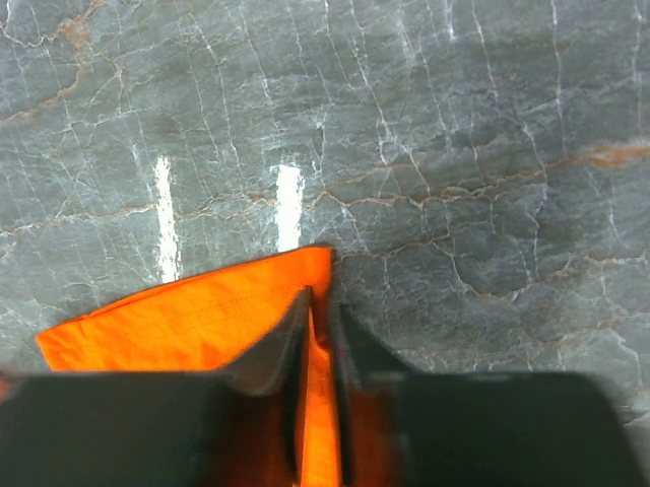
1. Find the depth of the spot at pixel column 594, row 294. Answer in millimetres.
125
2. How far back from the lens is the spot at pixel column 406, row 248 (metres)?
0.139
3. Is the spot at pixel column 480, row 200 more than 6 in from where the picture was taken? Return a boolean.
False
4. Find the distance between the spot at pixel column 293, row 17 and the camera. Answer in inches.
5.0
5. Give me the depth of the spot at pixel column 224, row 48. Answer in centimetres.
13.6
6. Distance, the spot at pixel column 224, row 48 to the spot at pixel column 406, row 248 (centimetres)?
9.4
